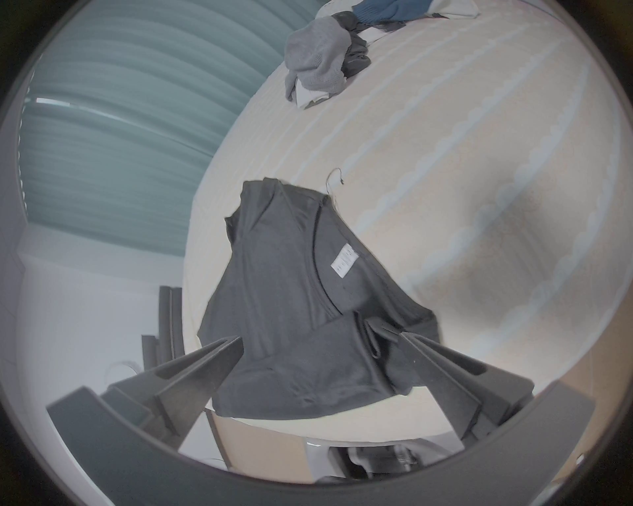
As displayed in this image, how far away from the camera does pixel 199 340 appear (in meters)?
0.520

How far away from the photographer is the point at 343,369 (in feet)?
0.457

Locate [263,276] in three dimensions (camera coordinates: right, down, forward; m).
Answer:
(-0.088, 0.039, 0.276)

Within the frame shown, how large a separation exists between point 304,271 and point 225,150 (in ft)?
3.166

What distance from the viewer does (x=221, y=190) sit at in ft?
1.984

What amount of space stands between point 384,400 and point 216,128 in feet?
5.758

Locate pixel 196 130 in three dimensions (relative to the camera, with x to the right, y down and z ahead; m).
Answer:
(-0.989, -1.011, 1.030)

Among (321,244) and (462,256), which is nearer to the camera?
(462,256)

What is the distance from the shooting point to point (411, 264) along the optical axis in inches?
5.51

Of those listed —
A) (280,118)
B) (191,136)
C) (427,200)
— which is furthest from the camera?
(191,136)

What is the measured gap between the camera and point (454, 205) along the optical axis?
0.395 feet

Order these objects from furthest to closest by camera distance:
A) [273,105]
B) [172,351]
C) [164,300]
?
[164,300], [172,351], [273,105]

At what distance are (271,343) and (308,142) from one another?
0.337 metres

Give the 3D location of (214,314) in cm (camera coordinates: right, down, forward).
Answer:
(-27.3, 16.4, 40.2)

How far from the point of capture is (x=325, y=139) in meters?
0.244

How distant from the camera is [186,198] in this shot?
1506mm

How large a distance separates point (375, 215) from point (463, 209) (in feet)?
0.280

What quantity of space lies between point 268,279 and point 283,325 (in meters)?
0.077

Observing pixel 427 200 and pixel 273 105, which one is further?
pixel 273 105

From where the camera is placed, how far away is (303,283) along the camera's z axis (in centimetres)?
21.4

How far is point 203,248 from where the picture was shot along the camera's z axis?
0.629 m

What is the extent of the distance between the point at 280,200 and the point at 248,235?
0.109 metres
